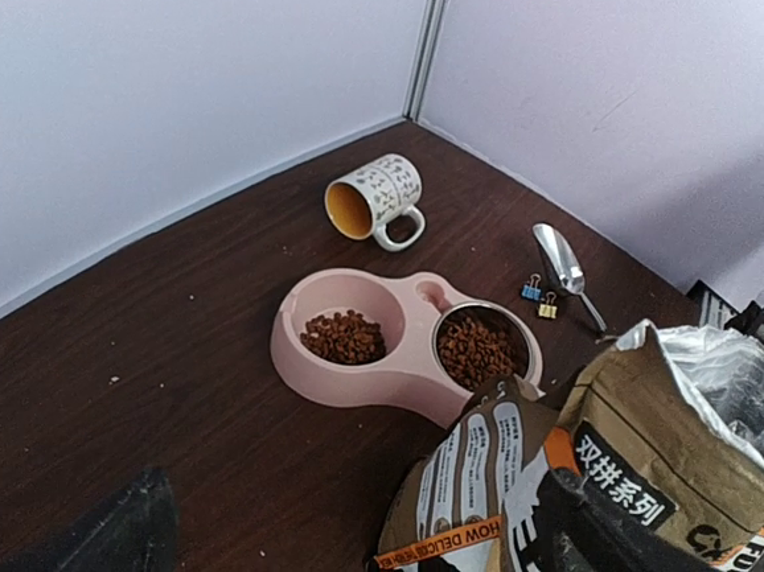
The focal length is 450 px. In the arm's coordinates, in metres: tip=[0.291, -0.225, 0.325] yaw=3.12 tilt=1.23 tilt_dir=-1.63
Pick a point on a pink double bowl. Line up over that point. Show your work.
Pink double bowl: at (410, 379)
Spot straight below the gripper: below the picture
Offset right in the picture ≈ 0.082 m
Offset up in the picture ≈ 0.205 m
Picture right, in the arm's axes = (cos(yaw), sin(yaw)) = (cos(3.12), sin(3.12)) = (-1.000, 0.022)
Picture up, in the arm's axes = (-sin(yaw), cos(yaw)) = (-0.022, -1.000)
Move = offset right × picture right + offset up × picture up = 0.082 × (-1.000, 0.022) + 0.205 × (-0.022, -1.000) = (-0.087, -0.203) m
New position = tip + move = (0.291, -0.225) + (-0.087, -0.203) = (0.204, -0.428) m
Distance to move = √((-0.087)² + (-0.203)²) = 0.221 m
Lined up to begin with (within 0.02 m)? 0.221 ≥ 0.02, so no
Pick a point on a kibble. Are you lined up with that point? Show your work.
Kibble: at (345, 340)
Spot straight below the gripper: below the picture
Offset right in the picture ≈ 0.018 m
Offset up in the picture ≈ 0.263 m
Picture right, in the arm's axes = (cos(yaw), sin(yaw)) = (cos(3.12), sin(3.12)) = (-1.000, 0.022)
Picture up, in the arm's axes = (-sin(yaw), cos(yaw)) = (-0.022, -1.000)
Move = offset right × picture right + offset up × picture up = 0.018 × (-1.000, 0.022) + 0.263 × (-0.022, -1.000) = (-0.024, -0.263) m
New position = tip + move = (0.291, -0.225) + (-0.024, -0.263) = (0.267, -0.488) m
Distance to move = √((-0.024)² + (-0.263)²) = 0.264 m
Lined up (within 0.02 m)? 0.264 ≥ 0.02, so no
